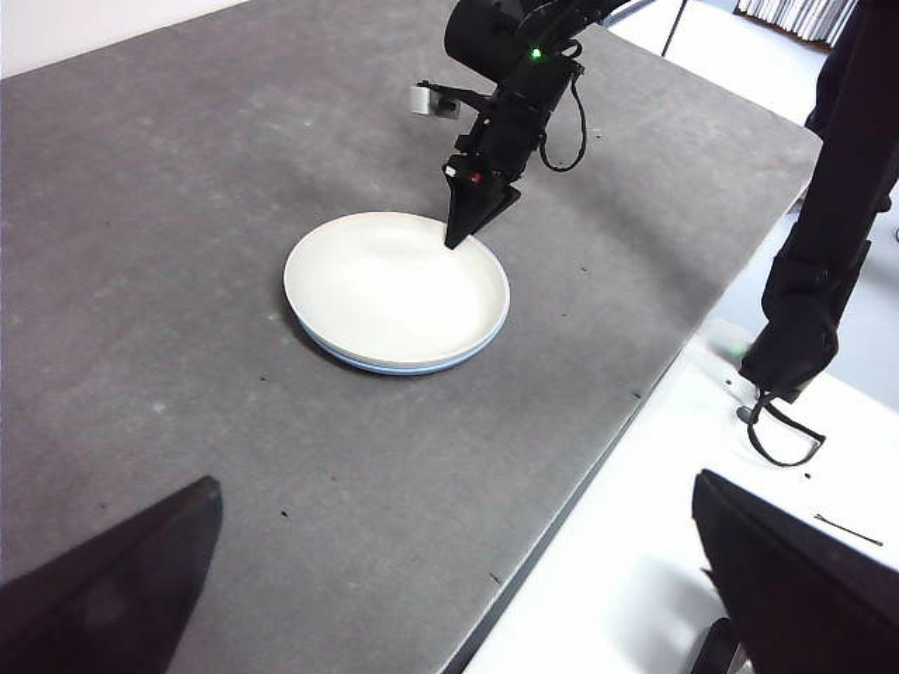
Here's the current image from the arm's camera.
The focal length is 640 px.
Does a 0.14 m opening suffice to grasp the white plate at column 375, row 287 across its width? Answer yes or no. no
